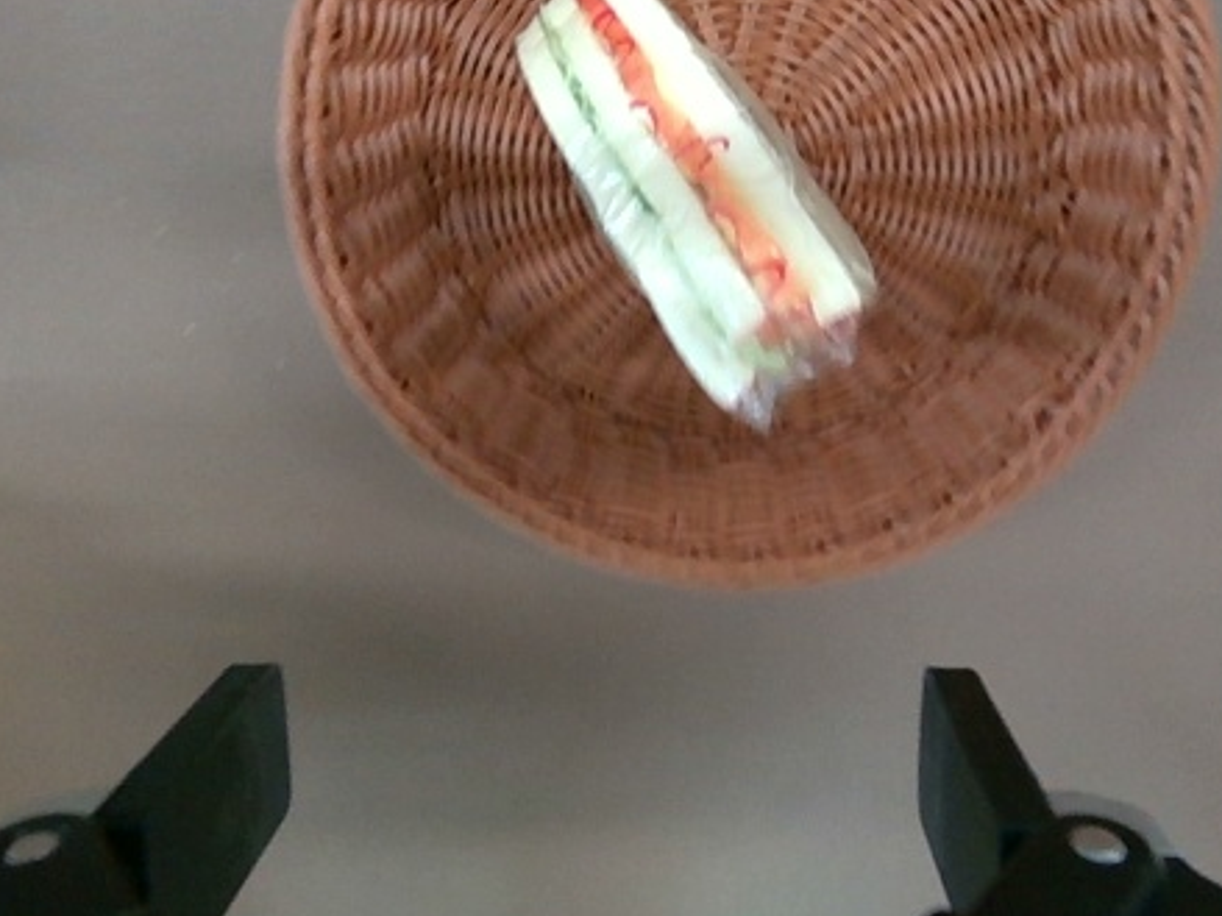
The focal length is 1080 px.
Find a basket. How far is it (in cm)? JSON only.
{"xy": [463, 405], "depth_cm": 38.3}
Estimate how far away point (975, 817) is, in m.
0.116
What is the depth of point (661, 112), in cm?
30.8
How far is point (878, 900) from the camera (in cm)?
50.9
